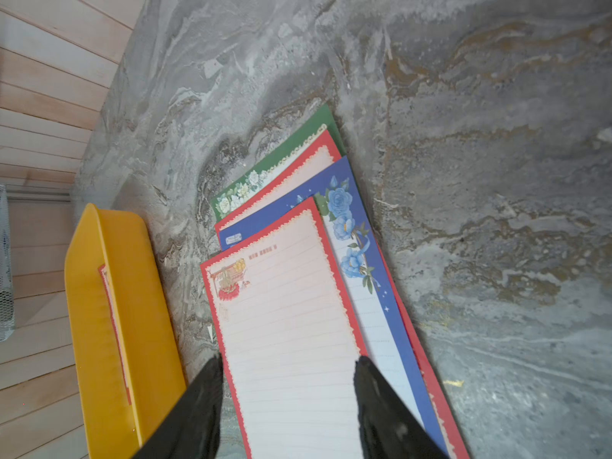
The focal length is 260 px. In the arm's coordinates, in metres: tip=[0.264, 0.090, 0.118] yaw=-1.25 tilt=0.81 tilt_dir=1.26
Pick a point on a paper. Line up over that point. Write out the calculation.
Paper: pixel (293, 346)
Going straight down, the gripper lands at: (390, 303)
Error right in the image ≈ -0.085 m
Error up in the image ≈ -0.054 m
Image right, in the arm's axes = (cos(yaw), sin(yaw)) = (cos(-1.25), sin(-1.25)) = (0.315, -0.949)
Image up, in the arm's axes = (-sin(yaw), cos(yaw)) = (0.949, 0.315)
Move = error right · image right + error up · image up = -0.085 · (0.315, -0.949) + (-0.054) · (0.949, 0.315) = (-0.078, 0.064) m
New position = tip + move = (0.264, 0.090) + (-0.078, 0.064) = (0.186, 0.154) m
Distance to move = √((-0.078)² + 0.064²) = 0.101 m
Lined up before the move (within 0.02 m)? 0.101 ≥ 0.02, so no
